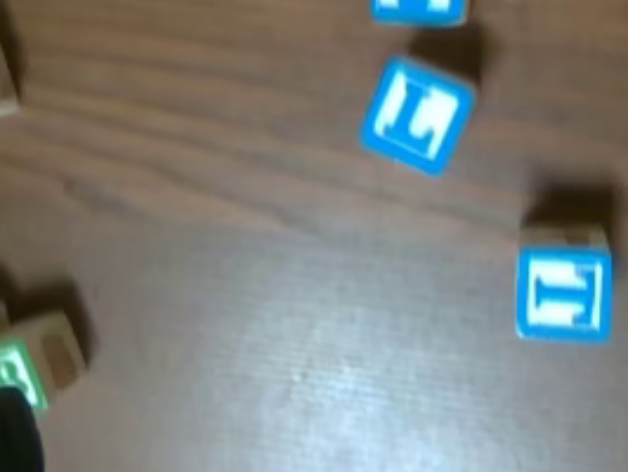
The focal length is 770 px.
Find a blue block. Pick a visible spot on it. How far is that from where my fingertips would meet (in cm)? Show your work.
Where the fingertips would meet: at (356, 431), depth: about 9.5 cm
Blue block: at (426, 102), depth: about 24.9 cm
Forward = object depth - fingertip depth = 24.9 - 9.5 = 15.4 cm
Right of the fingertips: about 2.2 cm
Down from the fingertips: about -5.0 cm
Straight-line distance = sqrt(forward^2 + right^2 + down^2) = sqrt(15.4^2 + 2.2^2 + (-5.0)^2) = 16.3 cm
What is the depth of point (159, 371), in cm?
32.2
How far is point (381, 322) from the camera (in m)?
0.297
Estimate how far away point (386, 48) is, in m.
0.280
